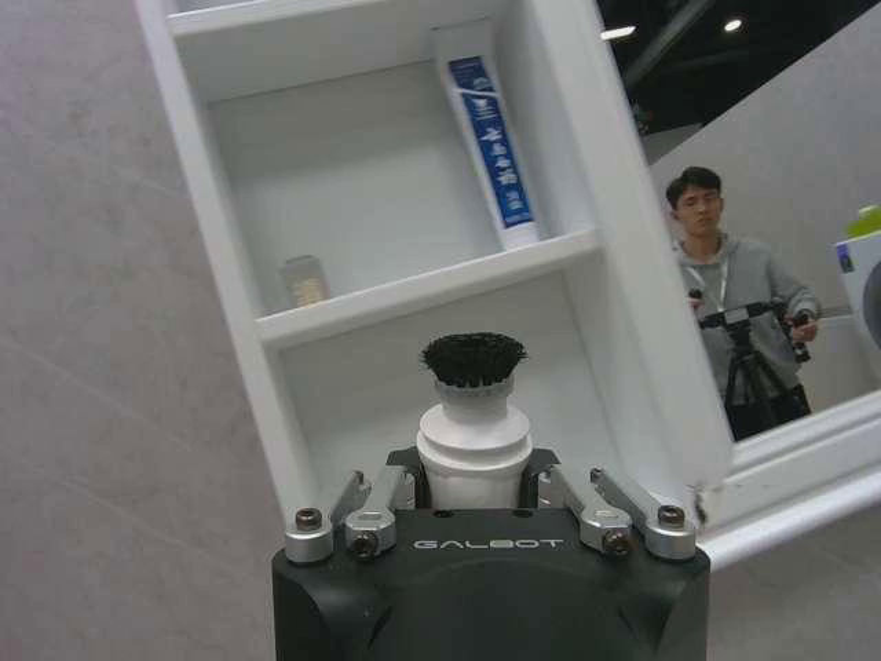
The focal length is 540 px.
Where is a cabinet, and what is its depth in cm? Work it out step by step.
Pixel: (399, 289)
Endpoints: (224, 306), (649, 184)
Span in pixels = √((649 - 224)² + (306 - 184)²) = 442 px
True span ≈ 29.4 cm
Depth = focal length × true span / span in pixels = 540 × 29.4 / 442 = 35.9 cm
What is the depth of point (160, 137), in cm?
42.7
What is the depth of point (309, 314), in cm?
34.4
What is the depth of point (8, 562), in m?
0.402
